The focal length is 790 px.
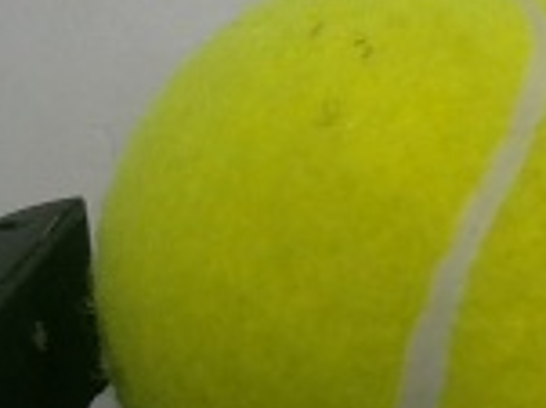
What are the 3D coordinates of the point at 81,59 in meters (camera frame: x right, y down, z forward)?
(-0.031, -0.023, 0.133)

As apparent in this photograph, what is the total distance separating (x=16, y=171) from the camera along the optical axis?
130 mm

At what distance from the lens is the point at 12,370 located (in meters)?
0.075

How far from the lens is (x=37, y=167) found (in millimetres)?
129

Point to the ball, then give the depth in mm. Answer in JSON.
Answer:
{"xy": [428, 290], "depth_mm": 50}

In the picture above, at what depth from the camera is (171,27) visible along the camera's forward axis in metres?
0.132

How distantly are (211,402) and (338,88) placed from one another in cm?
2.4

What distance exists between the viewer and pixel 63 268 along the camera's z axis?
87mm

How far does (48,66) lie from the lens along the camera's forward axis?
0.133 metres

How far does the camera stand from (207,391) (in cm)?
5.7

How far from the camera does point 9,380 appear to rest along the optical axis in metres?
0.074

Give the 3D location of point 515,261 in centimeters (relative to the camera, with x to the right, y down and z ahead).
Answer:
(1.6, 0.4, 5.0)
